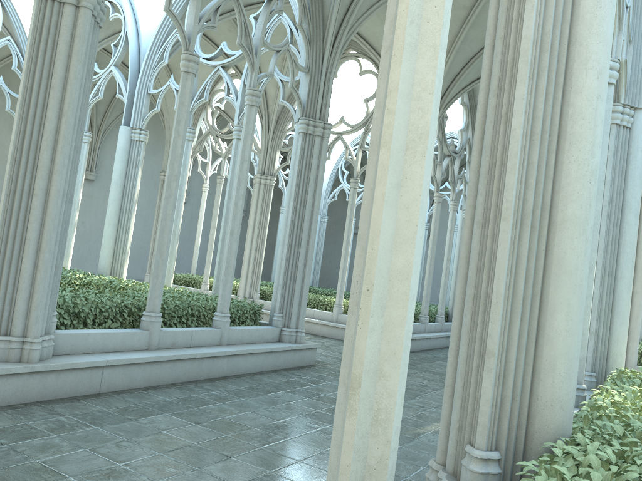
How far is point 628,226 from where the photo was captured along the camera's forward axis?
675 centimetres

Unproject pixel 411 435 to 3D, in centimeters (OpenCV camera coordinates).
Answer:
(94, 203, 578)

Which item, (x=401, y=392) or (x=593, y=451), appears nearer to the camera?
(x=401, y=392)

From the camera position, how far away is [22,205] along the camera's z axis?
525 cm

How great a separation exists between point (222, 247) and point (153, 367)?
4021 millimetres

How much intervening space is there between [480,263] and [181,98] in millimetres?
5087

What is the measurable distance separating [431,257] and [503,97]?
39.1ft

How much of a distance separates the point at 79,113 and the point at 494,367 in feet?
15.5

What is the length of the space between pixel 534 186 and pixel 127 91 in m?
10.9

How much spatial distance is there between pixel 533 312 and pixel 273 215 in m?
27.1

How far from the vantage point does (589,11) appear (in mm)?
2877

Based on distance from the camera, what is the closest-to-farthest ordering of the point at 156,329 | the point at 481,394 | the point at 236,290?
the point at 481,394 → the point at 156,329 → the point at 236,290

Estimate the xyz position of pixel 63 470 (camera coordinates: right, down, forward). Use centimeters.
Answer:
(-174, 156, 377)

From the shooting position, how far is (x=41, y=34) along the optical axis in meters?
5.33

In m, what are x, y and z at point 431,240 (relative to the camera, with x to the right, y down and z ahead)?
(2.92, -0.01, 14.75)

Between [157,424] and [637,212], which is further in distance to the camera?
[637,212]

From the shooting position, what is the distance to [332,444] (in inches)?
63.9

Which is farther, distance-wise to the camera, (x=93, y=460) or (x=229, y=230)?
(x=229, y=230)

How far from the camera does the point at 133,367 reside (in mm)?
6171

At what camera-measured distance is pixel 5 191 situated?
5.21 m

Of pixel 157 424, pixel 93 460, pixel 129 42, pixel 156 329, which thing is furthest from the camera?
pixel 129 42

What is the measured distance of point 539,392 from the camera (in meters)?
2.78

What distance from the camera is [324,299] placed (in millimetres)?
14768
